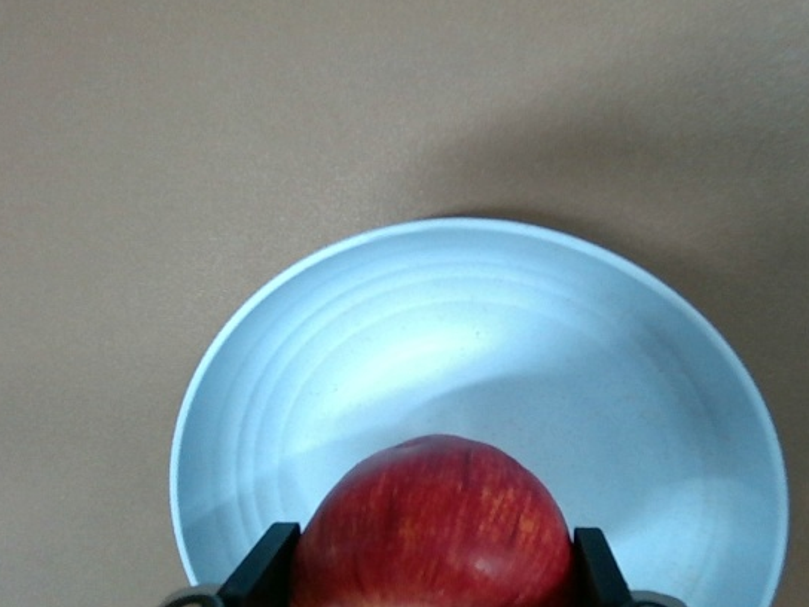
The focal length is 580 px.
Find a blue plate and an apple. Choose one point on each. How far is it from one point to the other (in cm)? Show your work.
Blue plate: at (513, 336), depth: about 19.0 cm
Apple: at (433, 569), depth: about 11.6 cm
Offset in the image plane: about 5.3 cm
Depth offset = 19.0 - 11.6 = 7.4 cm
Distance = sqrt(offset in the image plane^2 + depth offset^2) = sqrt(5.3^2 + 7.4^2) = 9.1 cm
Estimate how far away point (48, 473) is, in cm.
23.0
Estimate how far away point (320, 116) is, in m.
0.184
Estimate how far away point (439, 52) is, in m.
0.176
